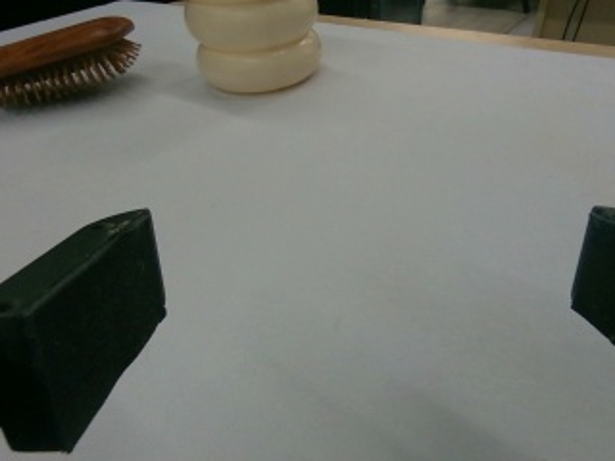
Who's closer to the camera, point column 75, row 102 or point column 281, row 296?
A: point column 281, row 296 B: point column 75, row 102
A

In the actual world, point column 516, row 352 is how far from point column 75, row 102?
A: 0.601 meters B: 0.378 meters
B

From point column 477, row 189, how far is point column 281, row 296?
A: 0.116 meters B: 0.171 meters
A

whats closer to the camera point column 477, row 189 or point column 41, row 210
A: point column 477, row 189 B: point column 41, row 210
A

How far into the scene is point column 289, row 237, counting from the camera?
A: 0.337 meters B: 0.200 meters
B

Checking: how far is point column 122, row 89 from my camera right now?
A: 0.789 meters B: 1.656 meters C: 3.474 meters D: 0.376 meters
D

Say how far point column 41, row 210 is from point column 122, row 89.
A: 0.286 meters B: 0.108 meters C: 0.066 meters D: 0.175 meters
D

Guess how far point column 516, row 352 is from the lens.
A: 0.138 meters B: 0.248 meters C: 0.443 meters D: 0.794 meters
A

